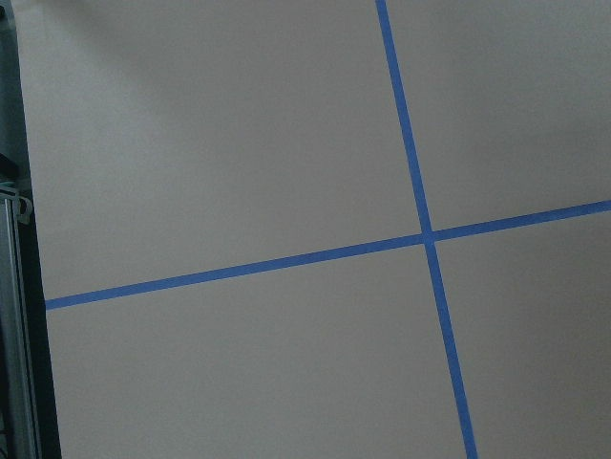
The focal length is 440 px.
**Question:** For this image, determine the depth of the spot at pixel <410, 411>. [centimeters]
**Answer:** About 42.1 cm from the camera.

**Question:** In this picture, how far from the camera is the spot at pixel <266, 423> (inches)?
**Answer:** 17.1 in.

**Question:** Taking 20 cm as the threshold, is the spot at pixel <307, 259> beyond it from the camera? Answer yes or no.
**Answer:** Yes

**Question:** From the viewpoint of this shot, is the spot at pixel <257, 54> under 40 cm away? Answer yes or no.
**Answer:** No

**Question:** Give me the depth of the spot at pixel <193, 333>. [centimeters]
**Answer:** Its depth is about 45.0 cm.

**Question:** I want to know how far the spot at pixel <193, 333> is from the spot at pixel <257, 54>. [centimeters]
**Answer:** About 29.9 cm, straight-line.

